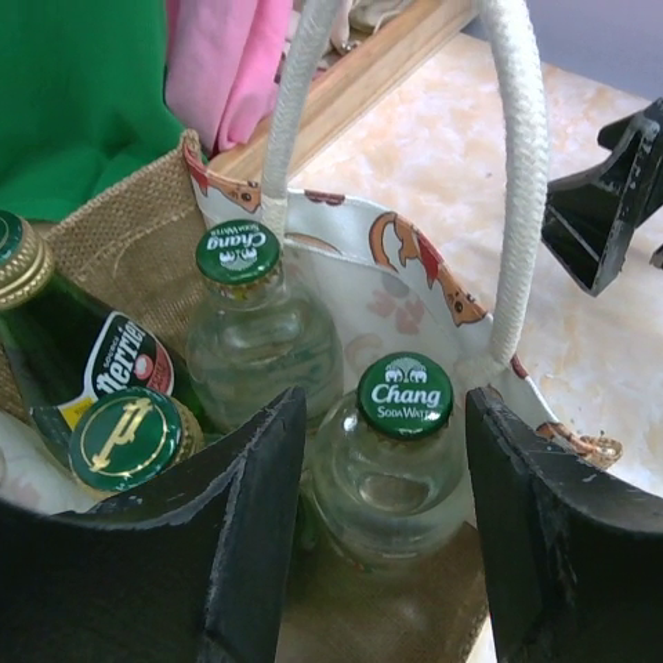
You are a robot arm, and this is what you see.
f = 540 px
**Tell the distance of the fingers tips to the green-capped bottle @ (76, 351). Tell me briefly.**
The gap between the jaw tips and the green-capped bottle @ (76, 351) is about 0.11 metres.

